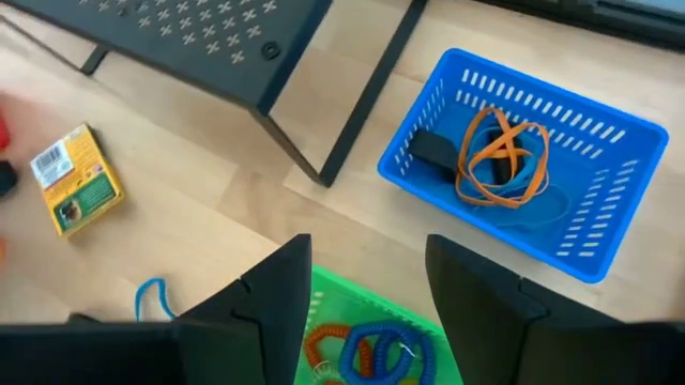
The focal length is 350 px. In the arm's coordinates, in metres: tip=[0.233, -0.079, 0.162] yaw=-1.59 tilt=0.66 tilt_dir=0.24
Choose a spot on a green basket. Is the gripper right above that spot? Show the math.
Green basket: at (336, 345)
Going straight down, the gripper lands at: (397, 274)
Gap right in the picture ≈ -0.048 m
Gap up in the picture ≈ -0.054 m
Picture right, in the arm's axes = (cos(yaw), sin(yaw)) = (cos(-1.59), sin(-1.59)) = (-0.019, -1.000)
Picture up, in the arm's axes = (-sin(yaw), cos(yaw)) = (1.000, -0.019)
Move = gap right * picture right + gap up * picture up = -0.048 * (-0.019, -1.000) + (-0.054) * (1.000, -0.019) = (-0.053, 0.049) m
Target = tip + move = (0.233, -0.079) + (-0.053, 0.049) = (0.180, -0.030) m
Length of the move = sqrt((-0.053)^2 + 0.049^2) = 0.072 m
Lined up (within 0.02 m)? 0.072 >= 0.02, so no
